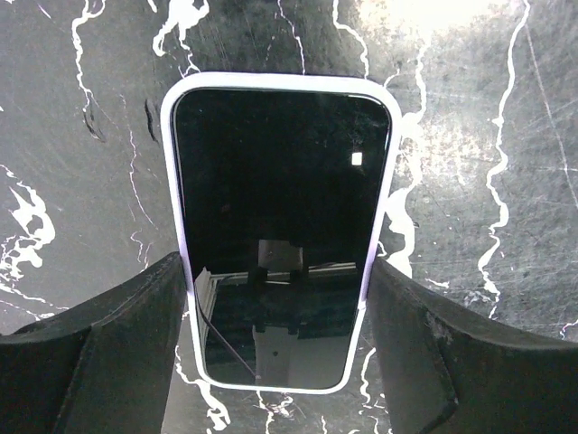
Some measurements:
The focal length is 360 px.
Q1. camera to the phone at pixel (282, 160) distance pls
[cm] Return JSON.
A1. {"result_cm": 11.8}

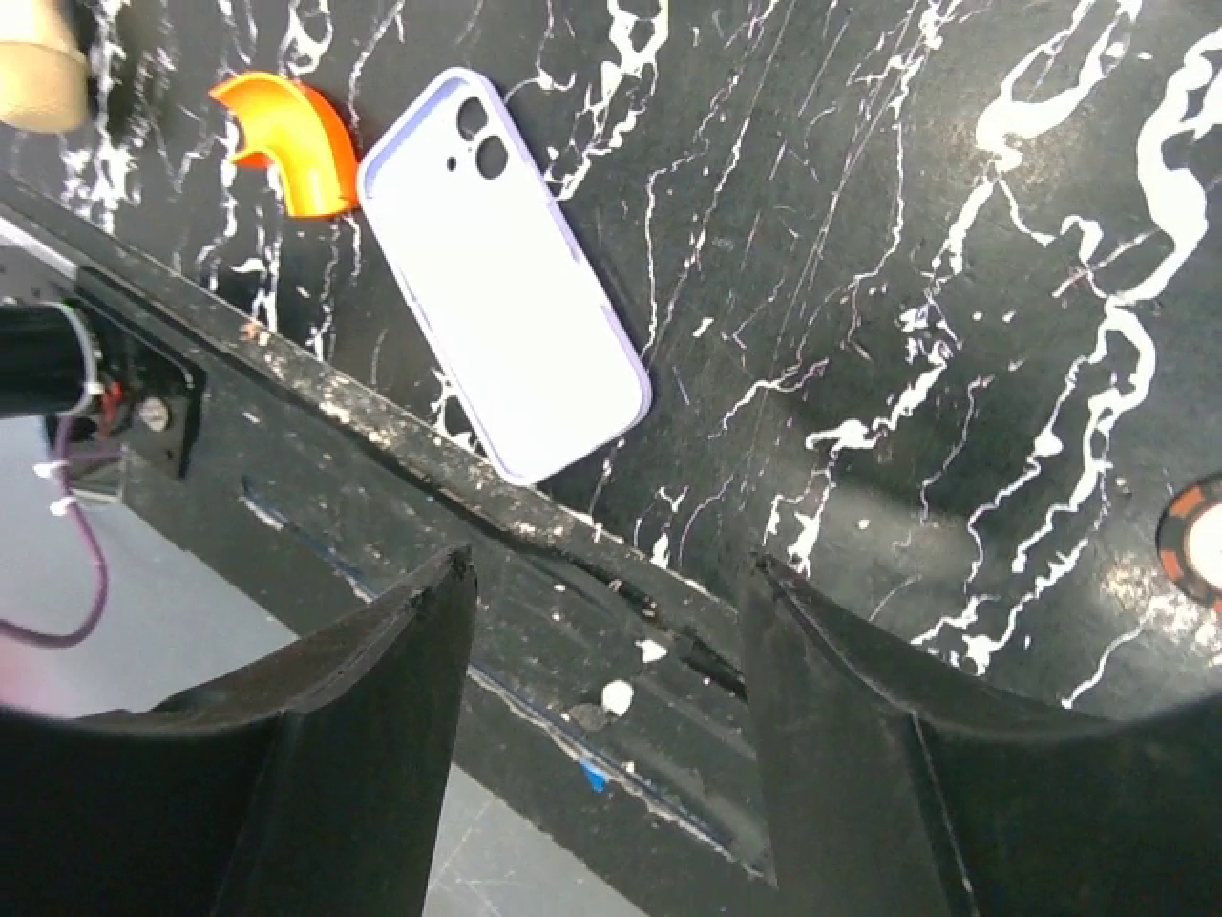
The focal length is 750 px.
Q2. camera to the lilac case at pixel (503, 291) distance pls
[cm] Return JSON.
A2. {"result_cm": 29.6}

